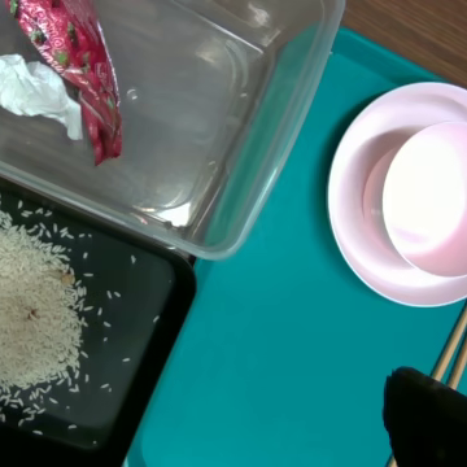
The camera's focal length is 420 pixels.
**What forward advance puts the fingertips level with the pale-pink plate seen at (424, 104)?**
29.3cm

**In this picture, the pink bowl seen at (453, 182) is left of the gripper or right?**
right

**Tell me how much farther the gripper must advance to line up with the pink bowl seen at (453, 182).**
27.4cm

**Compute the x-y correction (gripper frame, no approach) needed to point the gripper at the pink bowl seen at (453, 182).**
23.1cm right, 4.6cm down

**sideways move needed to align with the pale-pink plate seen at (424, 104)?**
20.1cm right

